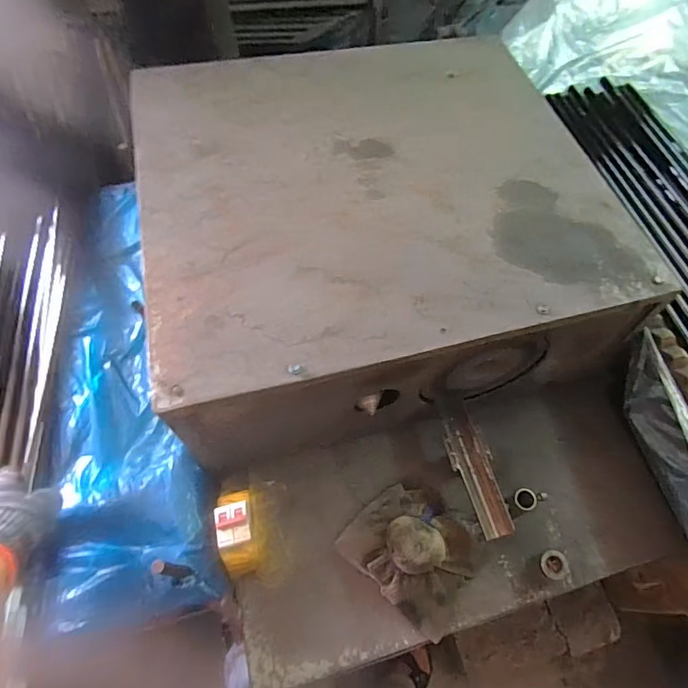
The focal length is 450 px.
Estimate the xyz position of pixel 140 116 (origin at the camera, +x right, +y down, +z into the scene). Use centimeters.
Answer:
(-25.5, -28.7, 61.5)

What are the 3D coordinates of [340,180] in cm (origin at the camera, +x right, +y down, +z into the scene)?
(-0.1, -19.5, 55.4)

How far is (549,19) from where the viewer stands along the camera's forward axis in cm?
82.6

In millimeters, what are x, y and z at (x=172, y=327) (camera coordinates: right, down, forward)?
(-166, -15, 464)

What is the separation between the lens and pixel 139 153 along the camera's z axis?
0.580m

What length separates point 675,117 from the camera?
73.1 centimetres

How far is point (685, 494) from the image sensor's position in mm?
477

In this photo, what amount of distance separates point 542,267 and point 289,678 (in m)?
0.540

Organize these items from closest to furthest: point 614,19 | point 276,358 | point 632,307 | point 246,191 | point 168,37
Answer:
point 276,358 < point 632,307 < point 246,191 < point 614,19 < point 168,37

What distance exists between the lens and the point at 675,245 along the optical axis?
0.607m

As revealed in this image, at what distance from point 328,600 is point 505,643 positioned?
0.676m

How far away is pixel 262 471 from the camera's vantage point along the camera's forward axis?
0.596 meters

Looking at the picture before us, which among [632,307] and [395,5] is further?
[395,5]

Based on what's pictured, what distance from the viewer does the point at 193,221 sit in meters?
0.528

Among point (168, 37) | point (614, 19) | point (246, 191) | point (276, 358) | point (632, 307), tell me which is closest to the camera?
point (276, 358)

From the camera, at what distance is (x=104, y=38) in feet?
3.142

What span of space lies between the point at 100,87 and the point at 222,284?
769 mm

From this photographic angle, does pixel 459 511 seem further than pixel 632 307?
Yes

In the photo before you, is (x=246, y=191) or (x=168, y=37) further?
(x=168, y=37)

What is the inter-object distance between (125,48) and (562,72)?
85.0 cm

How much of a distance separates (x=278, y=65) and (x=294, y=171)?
0.697 ft

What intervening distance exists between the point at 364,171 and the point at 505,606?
55.5cm

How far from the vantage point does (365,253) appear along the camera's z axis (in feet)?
1.644
